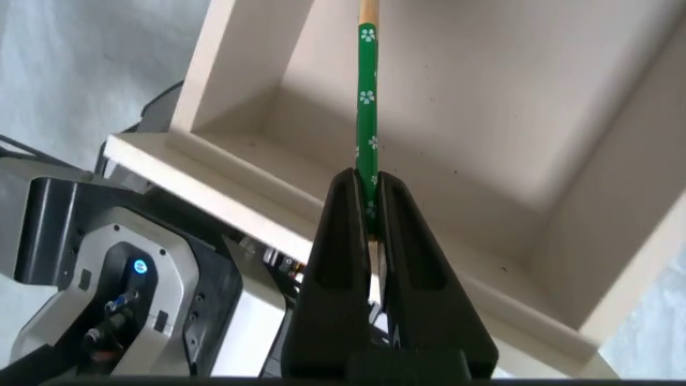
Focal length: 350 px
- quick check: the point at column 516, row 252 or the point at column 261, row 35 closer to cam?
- the point at column 261, row 35
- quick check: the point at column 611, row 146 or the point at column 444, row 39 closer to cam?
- the point at column 611, row 146
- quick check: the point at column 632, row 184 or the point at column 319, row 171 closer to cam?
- the point at column 632, row 184
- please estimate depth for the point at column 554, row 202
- 35.1 cm
